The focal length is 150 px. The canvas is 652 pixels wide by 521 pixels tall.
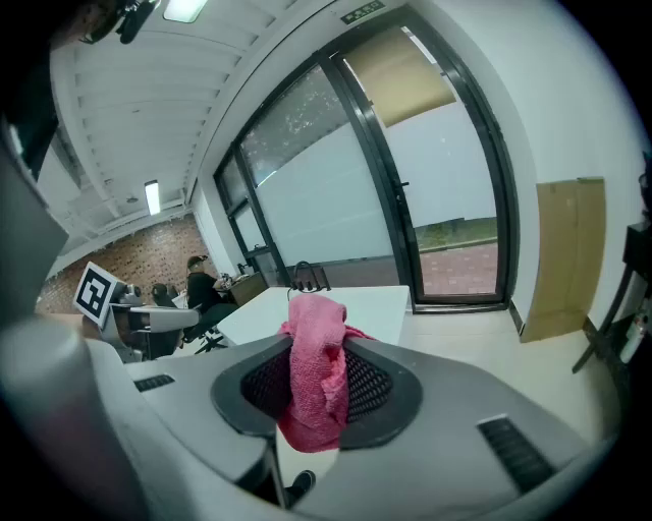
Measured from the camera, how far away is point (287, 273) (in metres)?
2.14

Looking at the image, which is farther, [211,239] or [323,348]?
[211,239]

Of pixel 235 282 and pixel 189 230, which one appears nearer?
pixel 235 282

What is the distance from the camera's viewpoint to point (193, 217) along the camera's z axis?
2.66 m

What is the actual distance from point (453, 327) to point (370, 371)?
1.33m

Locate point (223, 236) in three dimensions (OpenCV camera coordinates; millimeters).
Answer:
(-1667, -327, 2250)

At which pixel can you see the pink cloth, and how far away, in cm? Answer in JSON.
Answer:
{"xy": [317, 383], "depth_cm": 7.8}

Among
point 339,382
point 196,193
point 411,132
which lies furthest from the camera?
point 196,193

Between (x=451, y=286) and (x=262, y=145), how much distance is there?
2.40 m

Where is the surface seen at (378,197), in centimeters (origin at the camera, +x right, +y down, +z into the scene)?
(42.2, -46.5, 114.1)

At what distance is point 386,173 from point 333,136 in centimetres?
55.0

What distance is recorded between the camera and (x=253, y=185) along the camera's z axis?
1.81 m

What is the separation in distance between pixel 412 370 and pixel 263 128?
6.999 ft

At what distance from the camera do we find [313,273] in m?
1.17

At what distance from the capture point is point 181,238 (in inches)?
96.53

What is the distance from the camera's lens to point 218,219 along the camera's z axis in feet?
7.21

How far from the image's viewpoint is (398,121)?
80.8 centimetres

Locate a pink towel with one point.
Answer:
(337, 304)

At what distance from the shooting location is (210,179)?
208.6 cm
